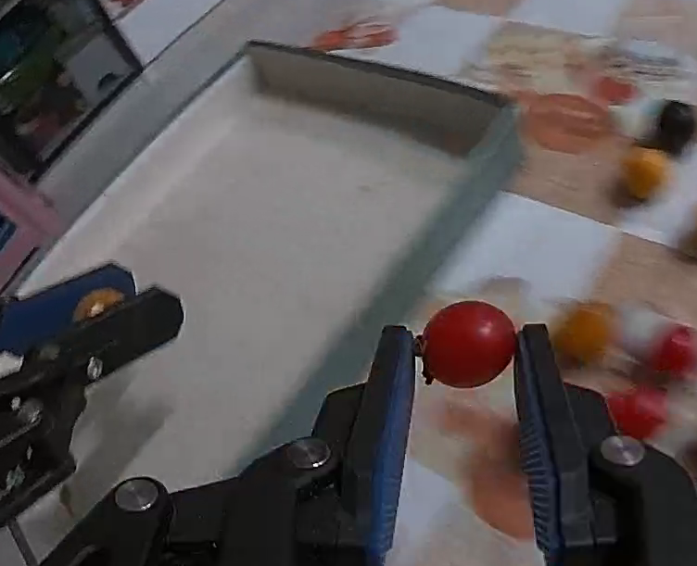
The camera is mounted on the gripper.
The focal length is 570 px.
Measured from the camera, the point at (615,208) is 0.222 meters away.
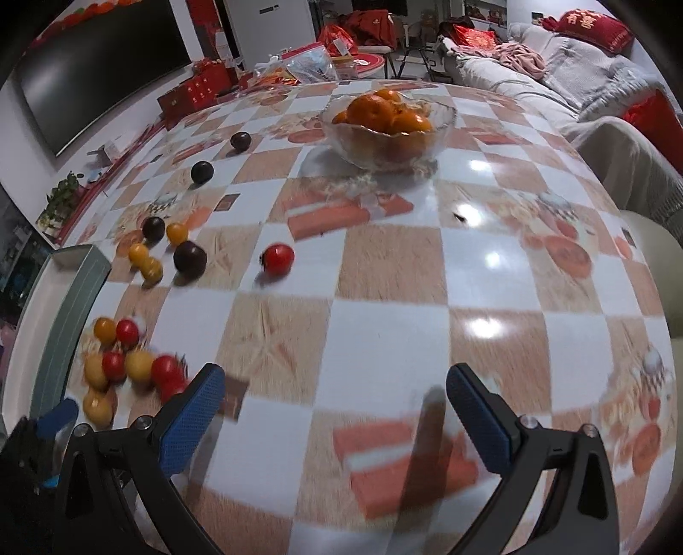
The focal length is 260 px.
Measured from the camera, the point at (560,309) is 0.123 meters away.
